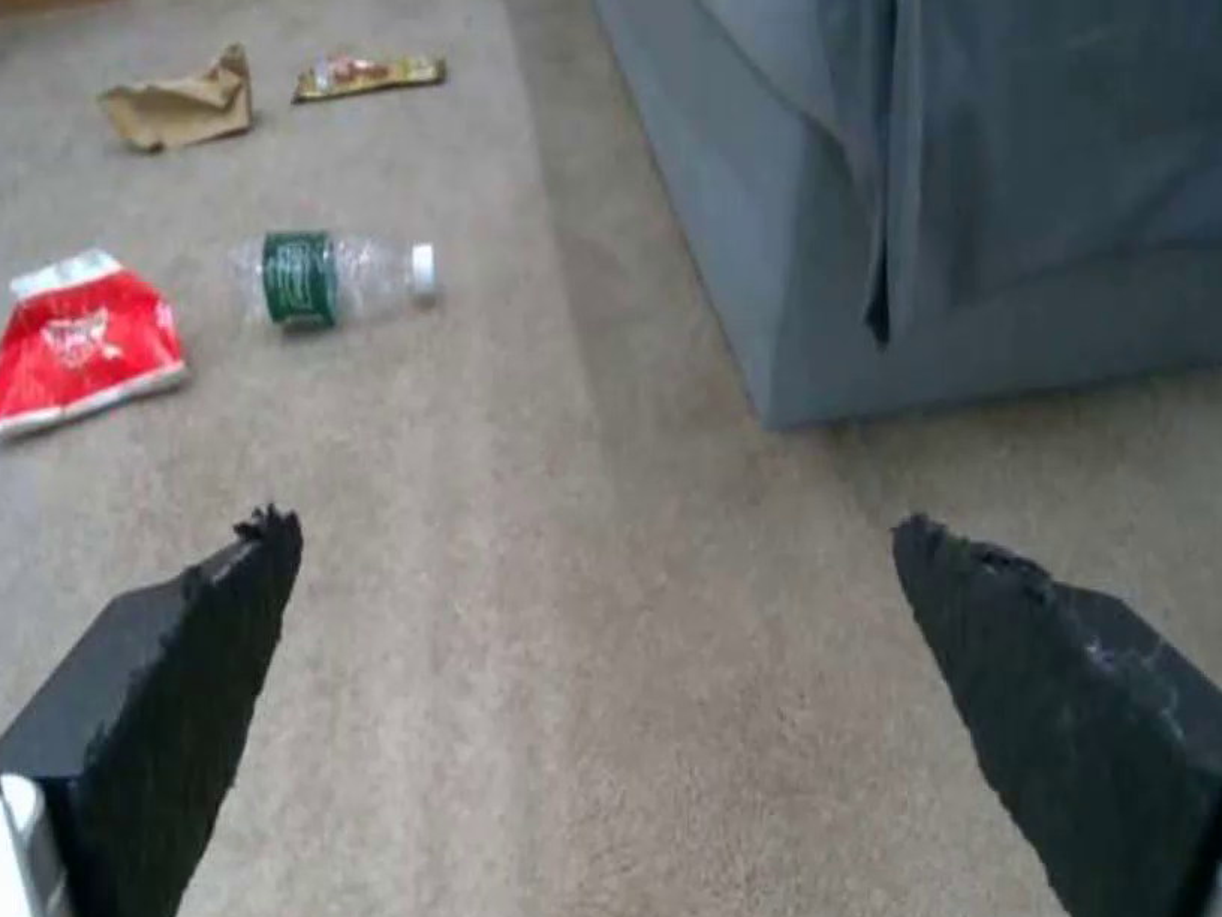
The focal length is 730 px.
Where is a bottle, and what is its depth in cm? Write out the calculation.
Pixel: (301, 279)
Endpoints: (238, 279), (436, 279)
Apparent size = 436 − 238 = 198 px
Physical size ≈ 17.2 cm
Distance = focal length × physical size / apparent size = 730 × 17.2 / 198 = 63.4 cm
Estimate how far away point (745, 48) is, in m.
0.44
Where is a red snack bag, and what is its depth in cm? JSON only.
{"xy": [87, 342], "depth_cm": 62.0}
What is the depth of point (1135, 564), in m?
0.45
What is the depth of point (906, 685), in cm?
41.4
